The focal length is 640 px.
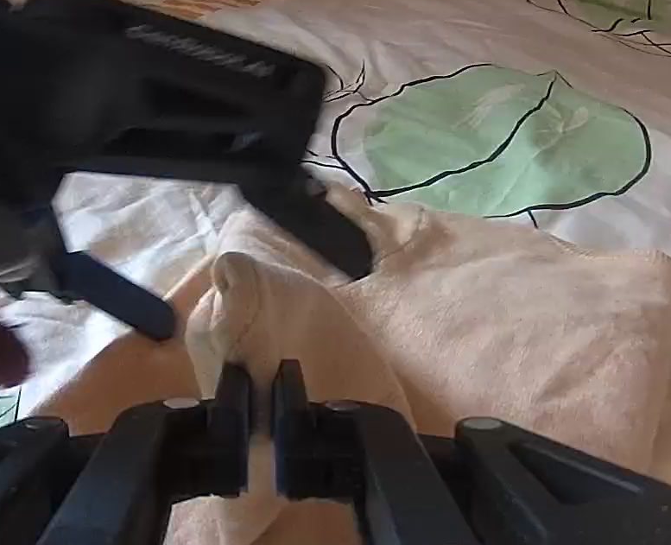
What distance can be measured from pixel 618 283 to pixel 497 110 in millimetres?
272

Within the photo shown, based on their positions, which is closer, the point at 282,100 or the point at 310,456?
the point at 310,456

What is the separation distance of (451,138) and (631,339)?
274 millimetres

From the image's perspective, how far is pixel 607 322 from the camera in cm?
24.0

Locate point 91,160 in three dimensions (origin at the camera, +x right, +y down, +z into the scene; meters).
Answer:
(-0.058, -0.027, 0.146)

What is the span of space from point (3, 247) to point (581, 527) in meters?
0.13

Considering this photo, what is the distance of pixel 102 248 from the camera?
336 mm

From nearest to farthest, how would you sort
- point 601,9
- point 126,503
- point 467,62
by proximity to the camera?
point 126,503 → point 467,62 → point 601,9

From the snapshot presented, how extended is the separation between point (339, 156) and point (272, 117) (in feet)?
0.99

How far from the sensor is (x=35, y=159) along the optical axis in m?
0.14

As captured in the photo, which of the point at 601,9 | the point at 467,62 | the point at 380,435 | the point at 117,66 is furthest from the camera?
the point at 601,9

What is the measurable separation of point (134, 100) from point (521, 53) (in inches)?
21.73

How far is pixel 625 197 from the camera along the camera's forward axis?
0.40 meters

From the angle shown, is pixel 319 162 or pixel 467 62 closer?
pixel 319 162

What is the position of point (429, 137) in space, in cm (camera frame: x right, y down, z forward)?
(7.2, -10.0, 47.7)

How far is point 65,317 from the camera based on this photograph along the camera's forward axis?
29.0 centimetres

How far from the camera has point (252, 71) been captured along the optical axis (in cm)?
14.6

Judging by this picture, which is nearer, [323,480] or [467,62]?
[323,480]

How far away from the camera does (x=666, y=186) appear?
407 mm

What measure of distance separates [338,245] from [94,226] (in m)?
0.22

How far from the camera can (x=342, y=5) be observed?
28.45 inches

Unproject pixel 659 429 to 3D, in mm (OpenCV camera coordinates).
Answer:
(137, 67, 243)

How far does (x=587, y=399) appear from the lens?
0.691 ft
